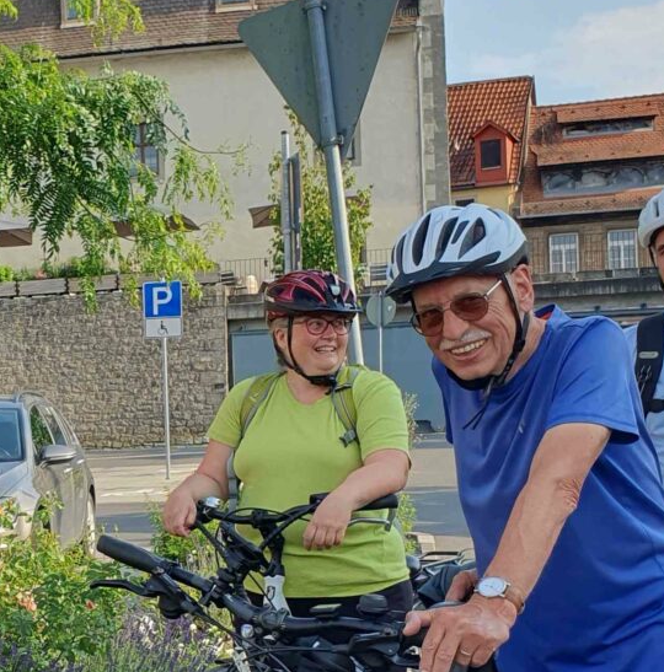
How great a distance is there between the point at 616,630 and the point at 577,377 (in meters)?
0.48

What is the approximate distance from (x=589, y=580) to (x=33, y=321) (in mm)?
35281

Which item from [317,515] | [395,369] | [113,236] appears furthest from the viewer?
[395,369]

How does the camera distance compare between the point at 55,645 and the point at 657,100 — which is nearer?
the point at 55,645

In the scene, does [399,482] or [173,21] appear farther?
[173,21]

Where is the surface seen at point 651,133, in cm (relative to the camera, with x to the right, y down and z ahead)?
(1400, -881, 6637)

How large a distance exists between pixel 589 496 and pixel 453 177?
59.5 meters

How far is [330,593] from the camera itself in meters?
4.10

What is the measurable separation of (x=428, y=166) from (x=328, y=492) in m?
39.9

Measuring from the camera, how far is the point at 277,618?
283 cm

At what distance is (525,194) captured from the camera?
64.0m

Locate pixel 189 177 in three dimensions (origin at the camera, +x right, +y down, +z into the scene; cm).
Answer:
(-100, -111, 1041)

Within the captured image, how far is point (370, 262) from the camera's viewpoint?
135 ft

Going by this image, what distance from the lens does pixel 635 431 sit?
269 cm

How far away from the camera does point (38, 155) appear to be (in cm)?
843

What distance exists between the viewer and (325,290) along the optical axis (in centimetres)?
418

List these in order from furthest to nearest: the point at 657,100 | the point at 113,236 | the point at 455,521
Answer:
the point at 657,100 → the point at 455,521 → the point at 113,236

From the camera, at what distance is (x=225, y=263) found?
4277cm

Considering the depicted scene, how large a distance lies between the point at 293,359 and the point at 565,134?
63.2 meters

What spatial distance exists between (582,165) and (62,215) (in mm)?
57339

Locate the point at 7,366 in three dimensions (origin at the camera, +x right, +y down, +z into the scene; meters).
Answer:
(-8.26, 0.77, 36.96)

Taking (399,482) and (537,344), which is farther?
(399,482)

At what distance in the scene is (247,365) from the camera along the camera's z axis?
121 feet
